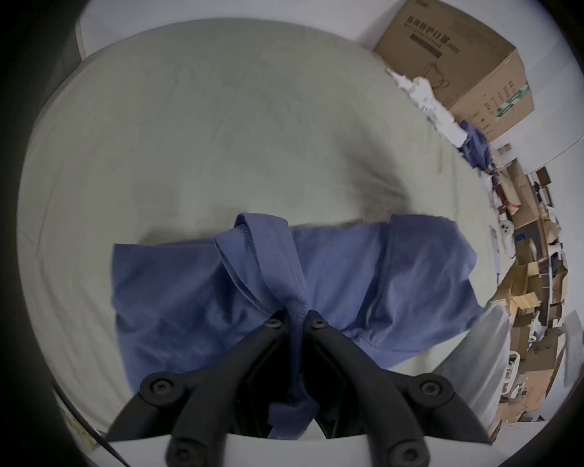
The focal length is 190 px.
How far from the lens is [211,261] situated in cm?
13.7

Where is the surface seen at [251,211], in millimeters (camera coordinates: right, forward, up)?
(-38, 170, 20)

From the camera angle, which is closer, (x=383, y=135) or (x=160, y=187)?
(x=160, y=187)

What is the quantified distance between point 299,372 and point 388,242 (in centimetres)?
14.9

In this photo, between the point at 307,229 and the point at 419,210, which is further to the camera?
the point at 419,210

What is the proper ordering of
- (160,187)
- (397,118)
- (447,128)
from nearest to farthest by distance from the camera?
(160,187) → (397,118) → (447,128)

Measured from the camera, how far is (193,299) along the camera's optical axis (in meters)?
0.13

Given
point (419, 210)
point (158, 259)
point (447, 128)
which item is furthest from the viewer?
point (447, 128)

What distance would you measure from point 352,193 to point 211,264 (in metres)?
0.17

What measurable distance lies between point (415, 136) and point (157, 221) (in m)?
0.48

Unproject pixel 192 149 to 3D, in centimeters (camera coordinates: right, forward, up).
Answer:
(-10.8, 17.1, 9.0)

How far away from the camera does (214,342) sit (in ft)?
0.40

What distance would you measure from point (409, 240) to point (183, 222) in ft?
0.73

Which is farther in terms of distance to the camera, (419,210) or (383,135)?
(383,135)

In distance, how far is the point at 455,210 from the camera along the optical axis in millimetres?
283

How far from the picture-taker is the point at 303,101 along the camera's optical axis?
0.24m

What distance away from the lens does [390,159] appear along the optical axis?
0.25 m

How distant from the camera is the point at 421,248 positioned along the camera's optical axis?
6.35 inches

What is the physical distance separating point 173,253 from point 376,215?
0.22 meters

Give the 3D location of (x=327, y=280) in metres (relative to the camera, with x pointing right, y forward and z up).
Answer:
(0.030, 0.156, -0.041)

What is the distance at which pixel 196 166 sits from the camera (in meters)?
0.17

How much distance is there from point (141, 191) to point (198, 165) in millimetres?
65

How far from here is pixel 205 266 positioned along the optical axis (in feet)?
0.44
